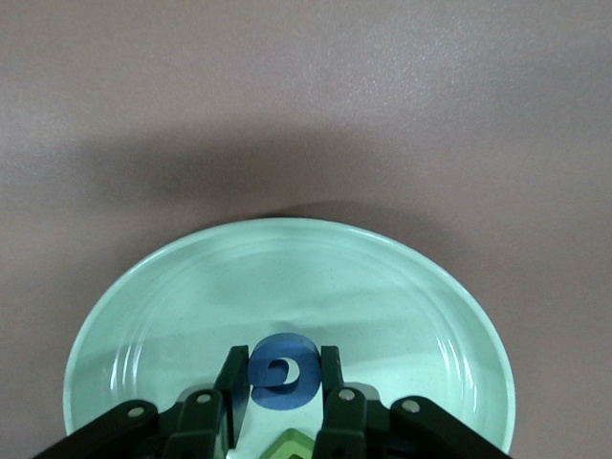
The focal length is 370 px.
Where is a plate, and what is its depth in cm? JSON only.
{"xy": [241, 282], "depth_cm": 16.8}
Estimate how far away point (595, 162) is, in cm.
15.5
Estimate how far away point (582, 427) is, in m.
0.192
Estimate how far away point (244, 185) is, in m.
0.159
